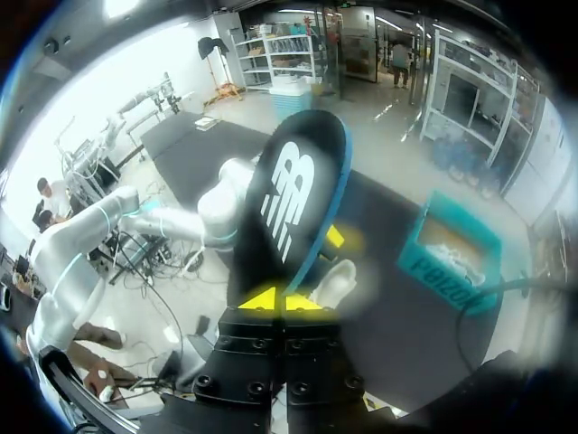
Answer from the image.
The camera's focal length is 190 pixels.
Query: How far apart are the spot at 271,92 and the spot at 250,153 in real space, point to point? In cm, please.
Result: approximately 195.9 cm
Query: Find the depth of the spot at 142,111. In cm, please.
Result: approximately 269.4 cm
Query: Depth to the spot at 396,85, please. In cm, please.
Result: approximately 374.7 cm
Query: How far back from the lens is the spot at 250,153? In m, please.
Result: approximately 1.050 m
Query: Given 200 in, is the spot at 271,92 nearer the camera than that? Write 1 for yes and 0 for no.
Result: 1
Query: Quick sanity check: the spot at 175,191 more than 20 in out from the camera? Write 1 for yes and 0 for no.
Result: 1
